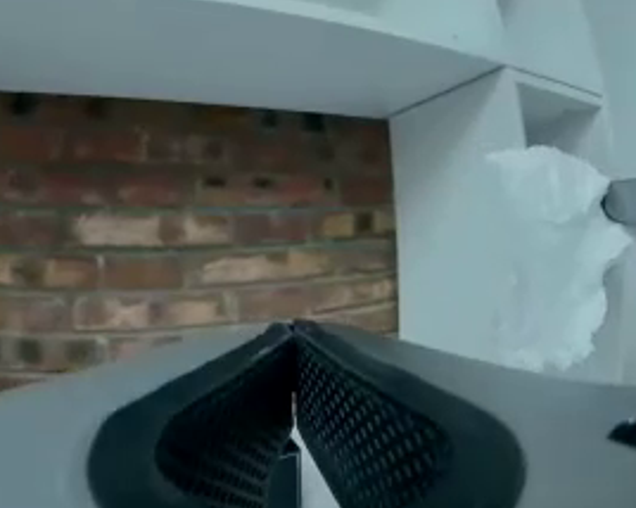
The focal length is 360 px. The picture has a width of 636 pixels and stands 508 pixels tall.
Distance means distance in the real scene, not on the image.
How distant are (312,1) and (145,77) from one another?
12.56 inches

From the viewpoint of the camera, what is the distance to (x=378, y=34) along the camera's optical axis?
0.869 ft

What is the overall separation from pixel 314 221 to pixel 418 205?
0.543 feet

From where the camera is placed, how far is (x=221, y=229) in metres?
0.514

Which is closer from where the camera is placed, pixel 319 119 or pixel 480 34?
pixel 480 34

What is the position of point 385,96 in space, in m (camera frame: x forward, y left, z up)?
(0.437, -0.093, 0.202)

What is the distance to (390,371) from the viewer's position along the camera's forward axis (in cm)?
8.7

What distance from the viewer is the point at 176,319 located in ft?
1.635

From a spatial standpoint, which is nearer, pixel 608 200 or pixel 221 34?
pixel 608 200

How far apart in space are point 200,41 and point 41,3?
133 mm

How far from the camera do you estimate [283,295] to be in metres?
0.566

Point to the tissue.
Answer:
[556,250]

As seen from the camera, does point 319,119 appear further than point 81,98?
Yes

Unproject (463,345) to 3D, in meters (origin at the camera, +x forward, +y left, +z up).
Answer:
(0.458, -0.182, -0.120)

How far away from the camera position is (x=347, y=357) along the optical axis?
9.7 centimetres

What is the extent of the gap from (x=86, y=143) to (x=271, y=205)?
285 mm

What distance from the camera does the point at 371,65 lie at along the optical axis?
0.333 m

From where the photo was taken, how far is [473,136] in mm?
401
